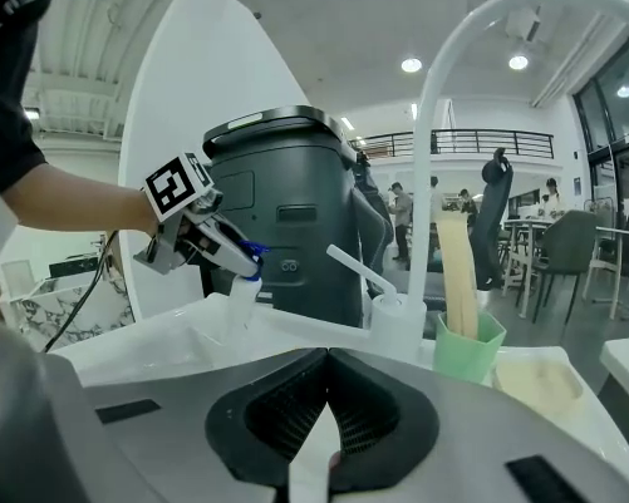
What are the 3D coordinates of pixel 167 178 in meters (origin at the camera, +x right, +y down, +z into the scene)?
(-0.175, -0.086, 0.189)

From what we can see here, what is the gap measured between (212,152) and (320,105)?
245.45 inches

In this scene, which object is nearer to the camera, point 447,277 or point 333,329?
point 447,277

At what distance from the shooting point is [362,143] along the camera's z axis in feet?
17.770

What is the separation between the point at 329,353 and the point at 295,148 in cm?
58.8

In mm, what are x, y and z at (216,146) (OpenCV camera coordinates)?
(-366, -389, 617)

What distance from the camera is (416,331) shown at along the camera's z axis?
0.519ft

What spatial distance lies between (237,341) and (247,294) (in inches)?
3.33

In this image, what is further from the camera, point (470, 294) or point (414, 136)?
point (470, 294)

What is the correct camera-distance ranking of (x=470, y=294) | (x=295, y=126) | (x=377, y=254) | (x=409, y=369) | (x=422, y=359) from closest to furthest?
(x=409, y=369), (x=470, y=294), (x=422, y=359), (x=295, y=126), (x=377, y=254)

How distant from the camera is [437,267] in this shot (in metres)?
0.950

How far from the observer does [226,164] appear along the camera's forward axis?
0.621 m

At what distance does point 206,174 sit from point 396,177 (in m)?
5.843

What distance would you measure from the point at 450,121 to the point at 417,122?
640.4cm

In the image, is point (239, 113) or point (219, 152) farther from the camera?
point (239, 113)

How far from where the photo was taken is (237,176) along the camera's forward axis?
1.992ft

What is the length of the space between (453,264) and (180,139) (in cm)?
84.9

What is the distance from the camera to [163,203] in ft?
0.631

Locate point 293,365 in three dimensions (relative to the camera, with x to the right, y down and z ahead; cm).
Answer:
(-1.1, 5.4, 8.2)

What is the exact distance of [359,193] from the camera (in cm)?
66.2

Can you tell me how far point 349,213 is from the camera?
2.088 ft

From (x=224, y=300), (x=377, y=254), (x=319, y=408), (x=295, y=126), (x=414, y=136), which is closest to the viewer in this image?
(x=319, y=408)

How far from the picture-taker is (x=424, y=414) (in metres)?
0.042
